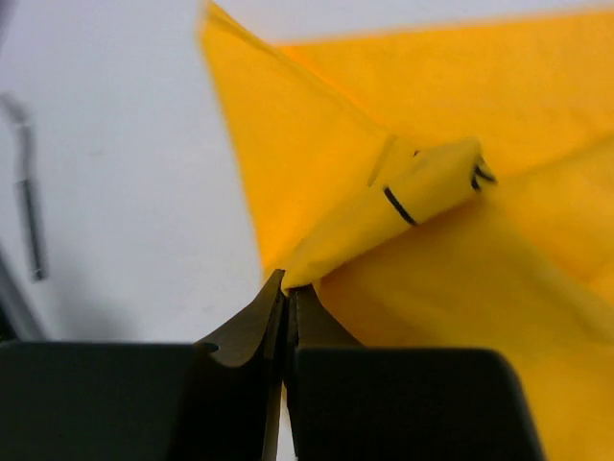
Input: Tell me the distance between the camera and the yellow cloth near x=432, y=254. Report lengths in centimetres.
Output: 20.3
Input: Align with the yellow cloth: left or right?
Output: right
